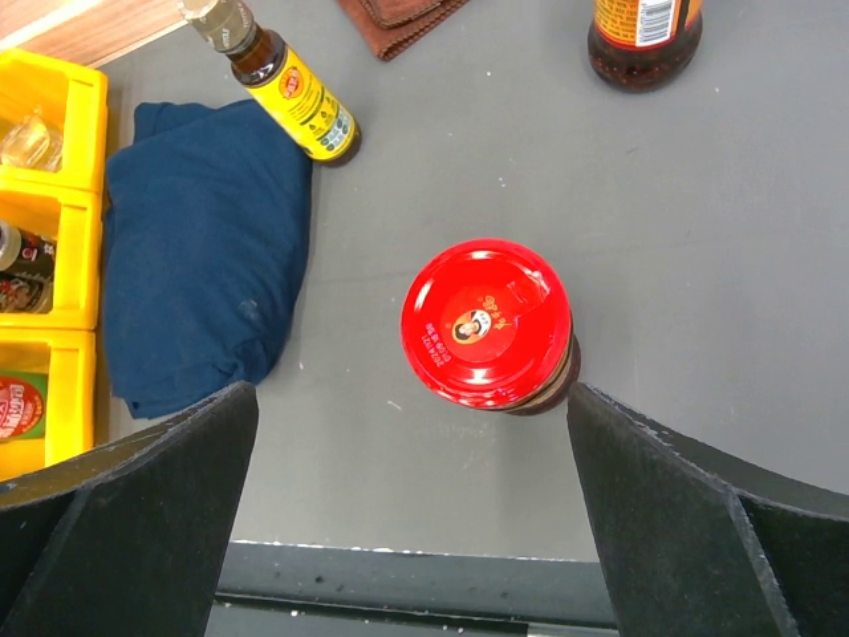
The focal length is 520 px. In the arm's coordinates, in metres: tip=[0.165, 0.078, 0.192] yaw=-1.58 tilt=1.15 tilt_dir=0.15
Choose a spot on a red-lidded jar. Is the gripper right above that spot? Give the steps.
Red-lidded jar: pixel (487, 337)
Where the gripper would land: (458, 409)
Offset right in the picture ≈ 0.013 m
Offset up in the picture ≈ 0.026 m
Picture right, in the arm's axes = (cos(yaw), sin(yaw)) = (cos(-1.58), sin(-1.58)) = (-0.009, -1.000)
Picture up, in the arm's axes = (-sin(yaw), cos(yaw)) = (1.000, -0.009)
Move = offset right × picture right + offset up × picture up = 0.013 × (-0.009, -1.000) + 0.026 × (1.000, -0.009) = (0.026, -0.013) m
New position = tip + move = (0.165, 0.078) + (0.026, -0.013) = (0.191, 0.065) m
Length of the move = √(0.026² + (-0.013)²) = 0.029 m
Lined up (within 0.02 m)? 0.029 ≥ 0.02, so no
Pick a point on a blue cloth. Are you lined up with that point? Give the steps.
Blue cloth: pixel (207, 219)
Where the gripper would land: (458, 409)
Offset right in the picture ≈ -0.209 m
Offset up in the picture ≈ 0.148 m
Picture right, in the arm's axes = (cos(yaw), sin(yaw)) = (cos(-1.58), sin(-1.58)) = (-0.009, -1.000)
Picture up, in the arm's axes = (-sin(yaw), cos(yaw)) = (1.000, -0.009)
Move = offset right × picture right + offset up × picture up = -0.209 × (-0.009, -1.000) + 0.148 × (1.000, -0.009) = (0.150, 0.208) m
New position = tip + move = (0.165, 0.078) + (0.150, 0.208) = (0.315, 0.286) m
Length of the move = √(0.150² + 0.208²) = 0.256 m
Lined up (within 0.02 m)? 0.256 ≥ 0.02, so no
